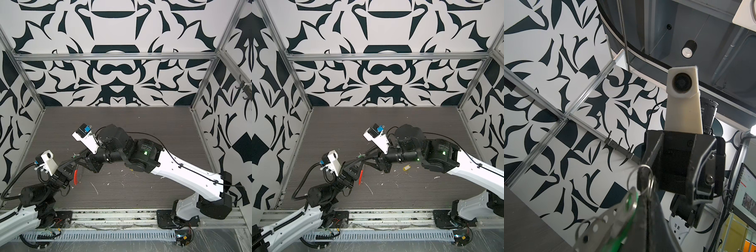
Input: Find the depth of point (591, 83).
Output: 101.4 cm
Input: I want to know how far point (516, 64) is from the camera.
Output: 60.6 cm
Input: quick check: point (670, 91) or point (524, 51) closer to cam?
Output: Point (670, 91)
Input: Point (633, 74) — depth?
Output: 104.4 cm
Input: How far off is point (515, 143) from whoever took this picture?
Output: 78.1 cm
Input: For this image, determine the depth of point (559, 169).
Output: 86.0 cm
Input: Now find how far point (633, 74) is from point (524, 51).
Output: 63.2 cm
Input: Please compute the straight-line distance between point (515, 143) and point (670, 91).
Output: 87.6 cm
